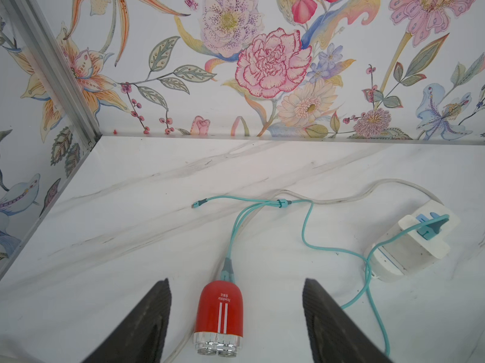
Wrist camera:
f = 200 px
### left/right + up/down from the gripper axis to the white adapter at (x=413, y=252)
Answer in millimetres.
It's 222 millimetres right and 109 millimetres down in the gripper's frame.

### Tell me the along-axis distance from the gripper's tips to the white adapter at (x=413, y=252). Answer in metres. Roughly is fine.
0.13 metres forward.

